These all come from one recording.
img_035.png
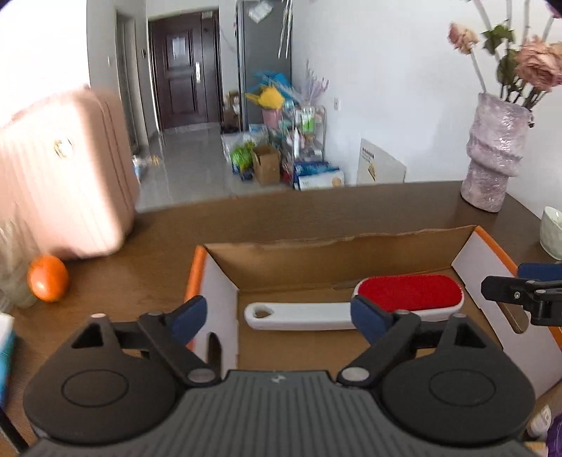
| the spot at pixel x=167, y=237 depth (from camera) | 0.36m |
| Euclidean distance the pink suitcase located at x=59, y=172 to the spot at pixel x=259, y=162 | 1.95m |
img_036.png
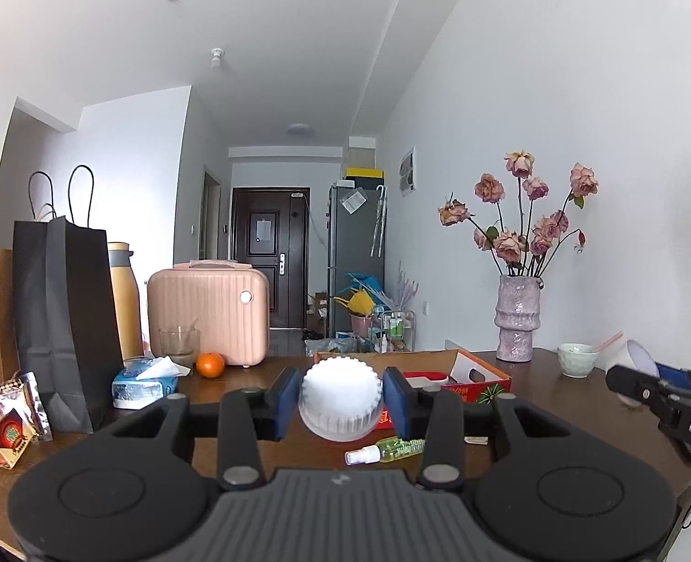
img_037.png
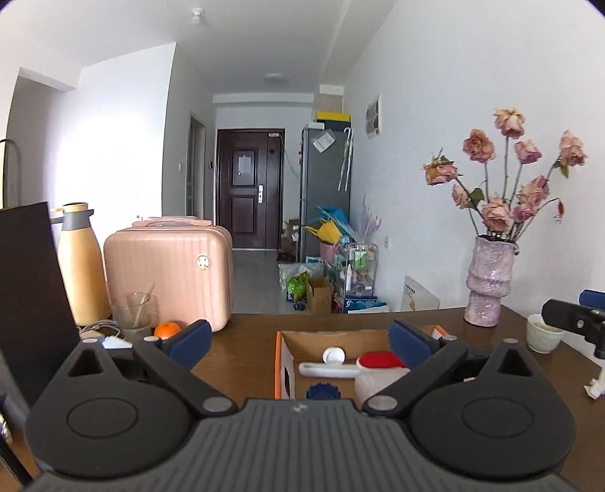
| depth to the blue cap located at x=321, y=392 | 0.41m |
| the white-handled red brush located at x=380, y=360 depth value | 0.48m |
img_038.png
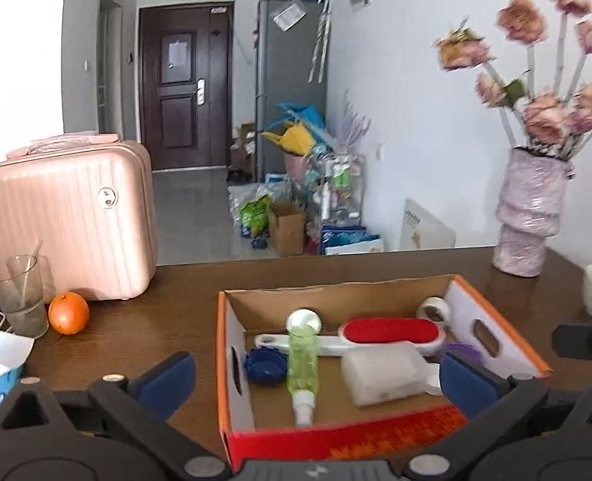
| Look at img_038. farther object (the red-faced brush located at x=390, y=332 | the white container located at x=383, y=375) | the red-faced brush |
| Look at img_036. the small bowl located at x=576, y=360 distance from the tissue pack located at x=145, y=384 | 0.91m |
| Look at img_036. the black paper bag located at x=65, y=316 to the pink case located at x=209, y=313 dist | 0.40m |
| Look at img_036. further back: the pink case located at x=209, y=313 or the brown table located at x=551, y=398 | the pink case |
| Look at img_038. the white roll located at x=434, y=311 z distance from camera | 0.50m |
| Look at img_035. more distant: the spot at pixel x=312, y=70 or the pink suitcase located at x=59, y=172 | the spot at pixel x=312, y=70 |
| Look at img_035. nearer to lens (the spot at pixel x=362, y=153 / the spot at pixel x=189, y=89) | the spot at pixel x=362, y=153 |
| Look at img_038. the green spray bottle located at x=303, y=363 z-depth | 0.40m |
